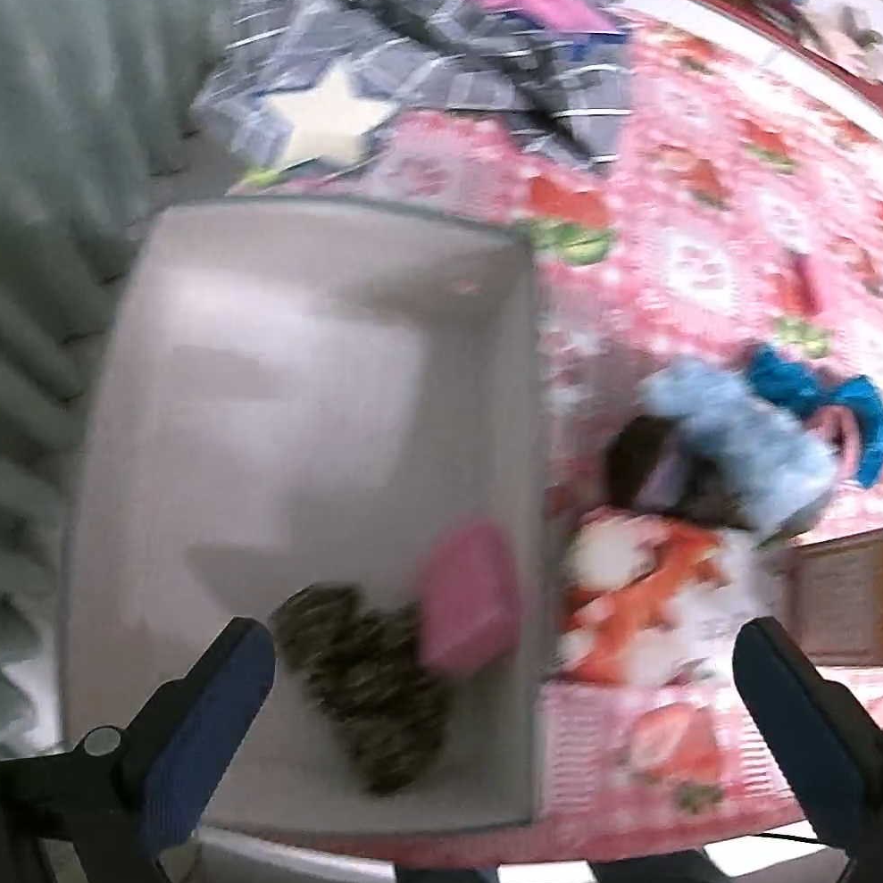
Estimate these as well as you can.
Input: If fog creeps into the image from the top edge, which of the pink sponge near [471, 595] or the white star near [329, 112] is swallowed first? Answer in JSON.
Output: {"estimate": "the white star"}
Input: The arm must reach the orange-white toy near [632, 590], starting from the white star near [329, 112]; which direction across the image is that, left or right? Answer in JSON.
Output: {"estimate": "right"}
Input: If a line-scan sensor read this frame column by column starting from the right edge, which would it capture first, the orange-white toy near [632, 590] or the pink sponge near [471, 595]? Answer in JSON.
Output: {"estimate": "the orange-white toy"}
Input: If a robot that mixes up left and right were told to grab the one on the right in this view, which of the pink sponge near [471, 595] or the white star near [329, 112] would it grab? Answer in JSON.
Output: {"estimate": "the white star"}
